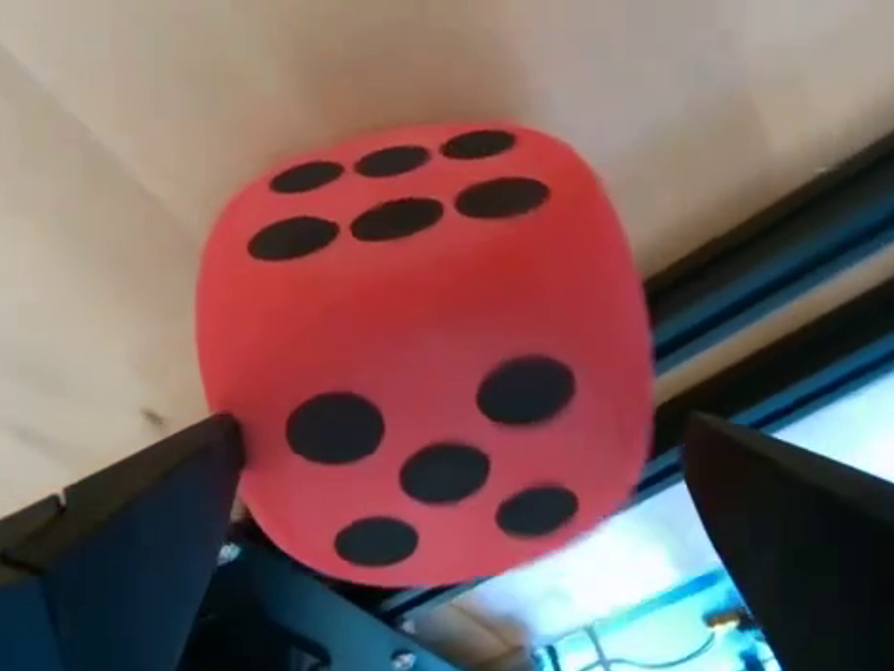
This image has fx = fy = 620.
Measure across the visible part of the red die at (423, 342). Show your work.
Actual span ~ 10.5 cm
Opposite edges: (377, 135), (476, 577)
Apparent span = sqrt((476 - 377)**2 + (577 - 135)**2) = 453 px
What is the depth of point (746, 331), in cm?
21.1
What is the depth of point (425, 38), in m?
0.15
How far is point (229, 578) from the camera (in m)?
0.21
